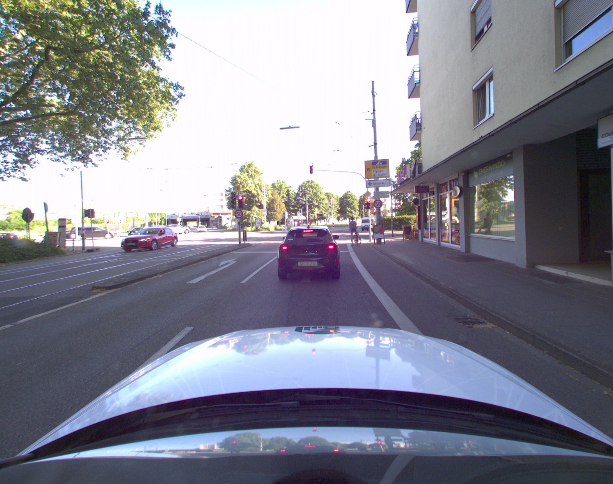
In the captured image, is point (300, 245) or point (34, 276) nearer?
point (300, 245)

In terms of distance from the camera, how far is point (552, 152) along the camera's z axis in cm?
666

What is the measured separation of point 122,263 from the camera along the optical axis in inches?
453

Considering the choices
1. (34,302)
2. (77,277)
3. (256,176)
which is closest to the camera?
(34,302)

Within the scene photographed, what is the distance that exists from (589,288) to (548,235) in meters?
2.44

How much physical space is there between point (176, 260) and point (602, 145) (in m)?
13.3

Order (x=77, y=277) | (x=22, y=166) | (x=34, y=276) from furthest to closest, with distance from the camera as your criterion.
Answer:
(x=22, y=166) → (x=34, y=276) → (x=77, y=277)

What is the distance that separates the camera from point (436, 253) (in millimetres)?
10440

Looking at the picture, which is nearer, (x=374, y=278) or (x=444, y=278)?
(x=444, y=278)

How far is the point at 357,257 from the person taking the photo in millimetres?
11643

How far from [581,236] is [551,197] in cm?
136

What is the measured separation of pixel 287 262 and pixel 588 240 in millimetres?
7890

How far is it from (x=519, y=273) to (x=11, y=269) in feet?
57.8

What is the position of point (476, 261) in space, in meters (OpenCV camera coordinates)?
(5.27, 0.57, 8.34)

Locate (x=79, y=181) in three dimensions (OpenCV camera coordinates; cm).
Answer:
(-1605, -431, 1945)

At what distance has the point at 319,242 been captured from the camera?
712 cm

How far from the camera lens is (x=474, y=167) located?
9.62m

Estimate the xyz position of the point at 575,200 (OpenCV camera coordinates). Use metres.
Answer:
(6.83, -1.03, 6.66)

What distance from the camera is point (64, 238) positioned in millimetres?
19307

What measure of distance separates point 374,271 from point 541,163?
5.16 m

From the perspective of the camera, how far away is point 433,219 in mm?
14988

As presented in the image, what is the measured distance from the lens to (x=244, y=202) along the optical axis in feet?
197

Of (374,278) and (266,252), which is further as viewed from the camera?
(266,252)
